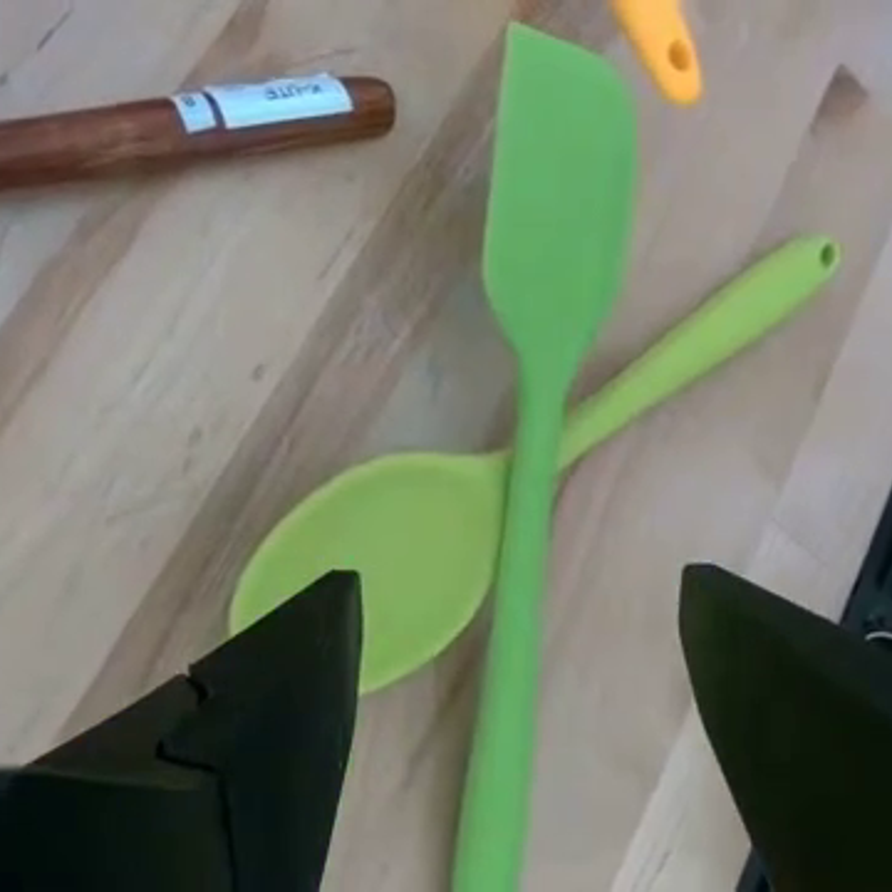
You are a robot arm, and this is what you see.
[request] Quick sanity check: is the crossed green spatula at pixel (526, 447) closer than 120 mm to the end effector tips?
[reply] Yes
